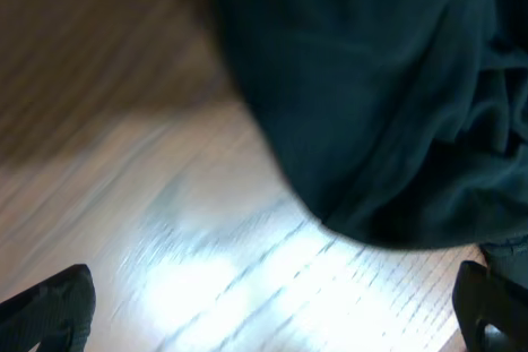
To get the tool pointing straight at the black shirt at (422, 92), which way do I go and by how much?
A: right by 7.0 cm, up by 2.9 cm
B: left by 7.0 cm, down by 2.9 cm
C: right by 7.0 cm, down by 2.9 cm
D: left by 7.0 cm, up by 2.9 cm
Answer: A
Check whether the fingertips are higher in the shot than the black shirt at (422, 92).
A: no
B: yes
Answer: A
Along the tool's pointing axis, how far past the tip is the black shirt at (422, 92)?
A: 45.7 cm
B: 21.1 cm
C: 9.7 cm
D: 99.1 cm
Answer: C
